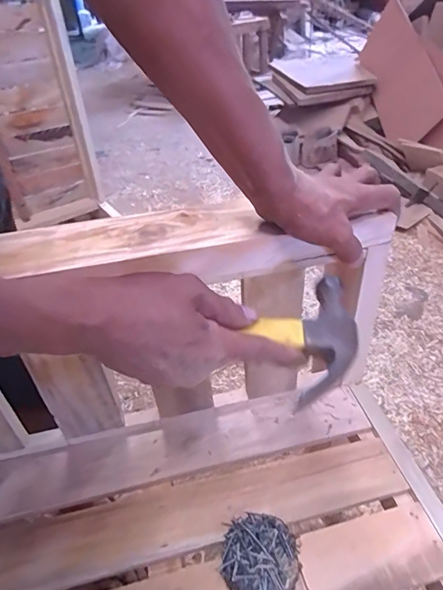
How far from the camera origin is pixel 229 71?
30.3cm

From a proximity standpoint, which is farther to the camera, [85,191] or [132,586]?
[85,191]

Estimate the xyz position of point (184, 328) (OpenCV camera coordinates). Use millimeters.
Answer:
(-26, 23, 285)

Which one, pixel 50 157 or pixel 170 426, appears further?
pixel 50 157

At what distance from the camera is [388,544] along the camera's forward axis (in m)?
0.415

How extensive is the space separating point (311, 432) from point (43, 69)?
153.5 centimetres

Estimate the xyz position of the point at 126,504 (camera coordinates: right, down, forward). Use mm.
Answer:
(-110, 245, 481)

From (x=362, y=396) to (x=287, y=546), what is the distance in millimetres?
234

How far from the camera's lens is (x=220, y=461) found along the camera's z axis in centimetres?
50.3

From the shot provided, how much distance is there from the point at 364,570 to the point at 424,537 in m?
0.077

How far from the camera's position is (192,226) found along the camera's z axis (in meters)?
0.434

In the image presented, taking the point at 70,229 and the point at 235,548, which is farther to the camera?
the point at 70,229

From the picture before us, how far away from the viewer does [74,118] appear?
155.4 cm

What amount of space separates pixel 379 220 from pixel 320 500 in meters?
0.325

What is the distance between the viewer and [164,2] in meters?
0.269

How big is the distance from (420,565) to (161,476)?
0.290m

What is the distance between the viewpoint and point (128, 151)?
250.5 centimetres

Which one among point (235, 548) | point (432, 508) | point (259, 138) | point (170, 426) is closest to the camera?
point (259, 138)

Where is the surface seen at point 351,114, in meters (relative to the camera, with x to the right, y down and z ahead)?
(0.690, -0.957, 2.128)

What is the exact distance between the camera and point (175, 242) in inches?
16.06

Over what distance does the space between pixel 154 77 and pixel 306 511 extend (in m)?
0.464

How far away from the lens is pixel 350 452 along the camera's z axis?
0.500 meters

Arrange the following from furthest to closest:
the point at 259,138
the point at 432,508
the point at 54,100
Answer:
the point at 54,100 → the point at 432,508 → the point at 259,138
